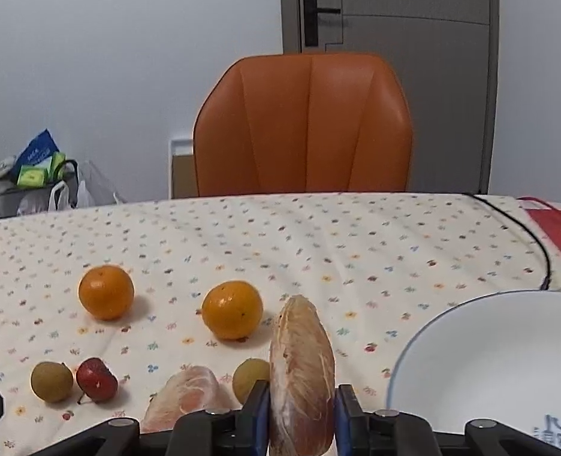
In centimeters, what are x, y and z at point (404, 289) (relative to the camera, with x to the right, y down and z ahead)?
(9.6, 4.6, 33.2)

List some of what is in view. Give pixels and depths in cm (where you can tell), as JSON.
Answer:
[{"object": "peeled pomelo segment", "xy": [189, 399]}, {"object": "small red fruit", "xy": [97, 379], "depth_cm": 23.3}, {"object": "desk", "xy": [355, 244], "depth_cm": 40.9}, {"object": "brown-green longan", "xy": [51, 381], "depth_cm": 23.4}]

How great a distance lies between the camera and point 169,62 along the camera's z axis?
1812 millimetres

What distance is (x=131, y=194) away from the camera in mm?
2056

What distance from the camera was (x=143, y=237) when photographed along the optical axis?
0.465 metres

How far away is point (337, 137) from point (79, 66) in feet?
4.810

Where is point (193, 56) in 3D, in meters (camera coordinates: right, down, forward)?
(-0.376, -0.741, 1.799)

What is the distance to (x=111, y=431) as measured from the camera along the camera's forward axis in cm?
8.1

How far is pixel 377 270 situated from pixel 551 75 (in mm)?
1277

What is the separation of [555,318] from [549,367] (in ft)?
0.104

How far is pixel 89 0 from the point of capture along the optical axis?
170.4 cm

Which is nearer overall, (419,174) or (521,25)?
(521,25)

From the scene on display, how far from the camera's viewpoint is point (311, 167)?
3.367 ft

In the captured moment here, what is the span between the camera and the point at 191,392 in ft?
0.719

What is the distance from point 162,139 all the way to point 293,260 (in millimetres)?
1710

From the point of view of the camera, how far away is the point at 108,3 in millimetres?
1709

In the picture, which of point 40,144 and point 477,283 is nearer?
point 477,283

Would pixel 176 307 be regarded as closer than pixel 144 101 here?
Yes
